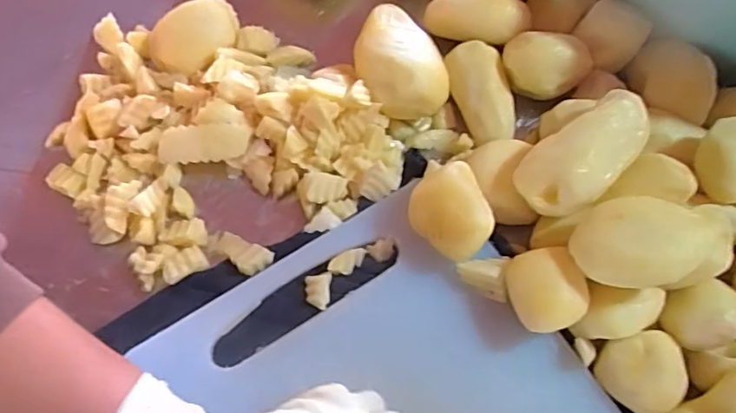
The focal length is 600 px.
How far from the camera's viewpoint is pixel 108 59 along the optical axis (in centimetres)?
49.3

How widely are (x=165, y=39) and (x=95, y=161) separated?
0.369ft

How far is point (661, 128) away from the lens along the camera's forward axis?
1.532 ft

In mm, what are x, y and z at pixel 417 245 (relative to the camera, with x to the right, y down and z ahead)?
(37, 29, 443)

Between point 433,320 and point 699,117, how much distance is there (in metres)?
0.28

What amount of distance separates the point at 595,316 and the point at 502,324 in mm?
63

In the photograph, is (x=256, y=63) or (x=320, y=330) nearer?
(x=320, y=330)

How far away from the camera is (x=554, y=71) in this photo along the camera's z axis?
48.2cm

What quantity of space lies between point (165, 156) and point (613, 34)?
379 millimetres

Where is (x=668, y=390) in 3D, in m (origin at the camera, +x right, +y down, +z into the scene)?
(0.200, 0.122, 0.395)

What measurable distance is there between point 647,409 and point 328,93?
316mm

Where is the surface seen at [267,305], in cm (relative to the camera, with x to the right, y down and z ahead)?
(-7.2, 7.2, 43.0)

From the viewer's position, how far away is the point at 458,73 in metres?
0.49

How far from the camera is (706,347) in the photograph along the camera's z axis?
41.6cm

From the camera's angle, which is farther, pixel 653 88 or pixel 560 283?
pixel 653 88

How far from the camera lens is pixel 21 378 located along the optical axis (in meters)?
0.28

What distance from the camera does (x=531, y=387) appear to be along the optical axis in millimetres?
410

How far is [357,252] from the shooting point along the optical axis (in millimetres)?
443

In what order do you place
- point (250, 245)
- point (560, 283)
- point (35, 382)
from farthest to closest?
point (250, 245), point (560, 283), point (35, 382)

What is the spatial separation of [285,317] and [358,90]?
17.7cm

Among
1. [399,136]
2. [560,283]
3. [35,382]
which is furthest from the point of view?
[399,136]

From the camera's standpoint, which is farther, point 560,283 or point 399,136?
point 399,136

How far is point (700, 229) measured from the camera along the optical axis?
39.3cm
